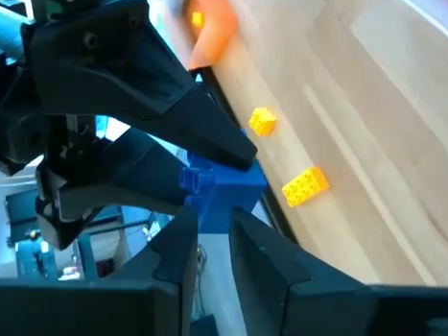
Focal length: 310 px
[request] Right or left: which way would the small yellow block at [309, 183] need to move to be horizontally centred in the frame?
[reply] Left
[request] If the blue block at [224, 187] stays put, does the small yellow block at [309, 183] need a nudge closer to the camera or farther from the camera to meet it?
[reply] Closer
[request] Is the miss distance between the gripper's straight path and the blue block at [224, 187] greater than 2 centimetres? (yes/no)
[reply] No
